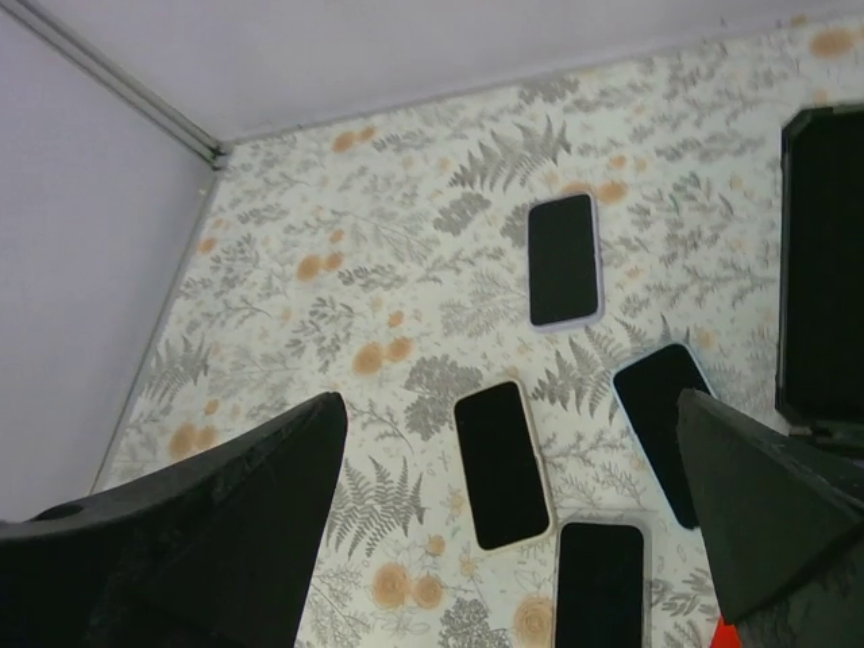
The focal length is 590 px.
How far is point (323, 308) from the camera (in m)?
0.712
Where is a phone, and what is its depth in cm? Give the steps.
Pixel: (564, 270)
Edge pixels: (528, 264), (599, 260)
Size in pixels = sqrt((599 - 528)**2 + (264 - 260)**2) = 71 px
Actual size ~ 7.4 cm
Depth = focal length * actual size / size in pixels = 590 * 7.4 / 71 = 61.5 cm
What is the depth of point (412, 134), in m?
0.772
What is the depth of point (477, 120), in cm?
73.3
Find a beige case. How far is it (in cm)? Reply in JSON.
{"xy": [485, 552], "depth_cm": 51.3}
